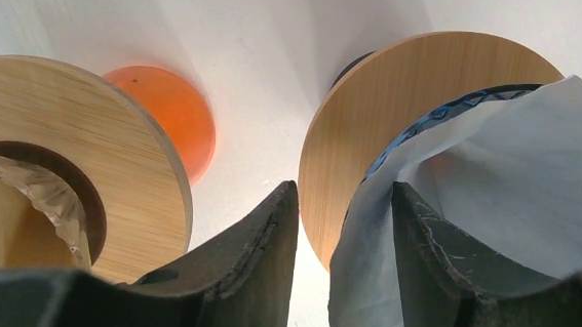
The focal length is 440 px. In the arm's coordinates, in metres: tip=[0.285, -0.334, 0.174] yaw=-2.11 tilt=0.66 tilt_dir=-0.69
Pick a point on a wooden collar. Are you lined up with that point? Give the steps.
Wooden collar: pixel (35, 139)
Where the gripper would land if lowered vertically: (344, 190)
Gap right in the picture ≈ -0.109 m
Gap up in the picture ≈ 0.016 m
Picture right, in the arm's axes = (cos(yaw), sin(yaw)) = (cos(-2.11), sin(-2.11)) = (-0.513, -0.858)
Picture up, in the arm's axes = (-sin(yaw), cos(yaw)) = (0.858, -0.513)
Move = gap right × picture right + gap up × picture up = -0.109 × (-0.513, -0.858) + 0.016 × (0.858, -0.513) = (0.070, 0.085) m
New position = tip + move = (0.285, -0.334) + (0.070, 0.085) = (0.355, -0.249) m
Distance to move = √(0.070² + 0.085²) = 0.110 m
Lined up (within 0.02 m)? 0.110 ≥ 0.02, so no
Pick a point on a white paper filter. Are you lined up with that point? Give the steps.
White paper filter: pixel (549, 188)
Where the gripper would land if lowered vertically: (344, 190)
Gap right in the picture ≈ 0.065 m
Gap up in the picture ≈ 0.003 m
Picture right, in the arm's axes = (cos(yaw), sin(yaw)) = (cos(-2.11), sin(-2.11)) = (-0.513, -0.858)
Picture up, in the arm's axes = (-sin(yaw), cos(yaw)) = (0.858, -0.513)
Move = gap right × picture right + gap up × picture up = 0.065 × (-0.513, -0.858) + 0.003 × (0.858, -0.513) = (-0.031, -0.057) m
New position = tip + move = (0.285, -0.334) + (-0.031, -0.057) = (0.254, -0.391) m
Distance to move = √((-0.031)² + (-0.057)²) = 0.065 m
Lined up (within 0.02 m)? 0.065 ≥ 0.02, so no
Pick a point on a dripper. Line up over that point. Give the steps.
Dripper: pixel (394, 106)
Where the gripper would land if lowered vertically: (344, 190)
Gap right in the picture ≈ 0.022 m
Gap up in the picture ≈ 0.025 m
Picture right, in the arm's axes = (cos(yaw), sin(yaw)) = (cos(-2.11), sin(-2.11)) = (-0.513, -0.858)
Picture up, in the arm's axes = (-sin(yaw), cos(yaw)) = (0.858, -0.513)
Move = gap right × picture right + gap up × picture up = 0.022 × (-0.513, -0.858) + 0.025 × (0.858, -0.513) = (0.010, -0.032) m
New position = tip + move = (0.285, -0.334) + (0.010, -0.032) = (0.295, -0.366) m
Distance to move = √(0.010² + (-0.032)²) = 0.034 m
Lined up to begin with (within 0.02 m)? 0.034 ≥ 0.02, so no
